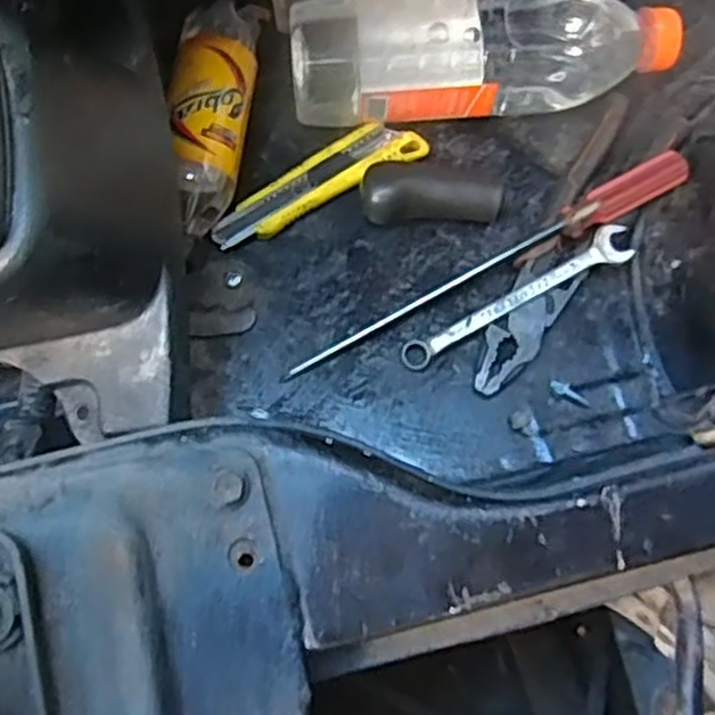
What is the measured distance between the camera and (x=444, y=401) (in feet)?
1.669

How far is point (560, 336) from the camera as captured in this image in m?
0.519

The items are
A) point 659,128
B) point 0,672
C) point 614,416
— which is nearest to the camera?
point 0,672

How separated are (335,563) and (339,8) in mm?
372

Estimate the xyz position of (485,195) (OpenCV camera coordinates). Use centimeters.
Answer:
(8.0, -10.4, 51.7)

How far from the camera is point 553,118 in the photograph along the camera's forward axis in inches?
21.98

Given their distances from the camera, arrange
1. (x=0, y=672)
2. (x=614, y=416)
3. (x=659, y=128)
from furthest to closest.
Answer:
(x=659, y=128) > (x=614, y=416) > (x=0, y=672)

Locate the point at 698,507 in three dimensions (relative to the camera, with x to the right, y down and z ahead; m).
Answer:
(0.112, 0.048, 0.293)

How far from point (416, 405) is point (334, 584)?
23.4cm

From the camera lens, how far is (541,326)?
1.652 feet

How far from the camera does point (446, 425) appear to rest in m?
0.504

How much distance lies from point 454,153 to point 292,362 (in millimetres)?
184

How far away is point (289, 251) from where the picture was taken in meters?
0.535

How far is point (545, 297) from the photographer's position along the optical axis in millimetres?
507

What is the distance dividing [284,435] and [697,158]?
0.368 metres

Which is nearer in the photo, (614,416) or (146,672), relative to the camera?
(146,672)

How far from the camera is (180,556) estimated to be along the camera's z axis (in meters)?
0.281

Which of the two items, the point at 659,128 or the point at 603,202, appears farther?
the point at 659,128

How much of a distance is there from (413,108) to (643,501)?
1.055 ft

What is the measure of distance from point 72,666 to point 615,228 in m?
0.387

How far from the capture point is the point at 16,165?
32.4cm

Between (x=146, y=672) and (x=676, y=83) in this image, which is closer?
(x=146, y=672)

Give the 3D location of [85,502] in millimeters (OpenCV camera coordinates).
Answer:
(-93, 49, 279)
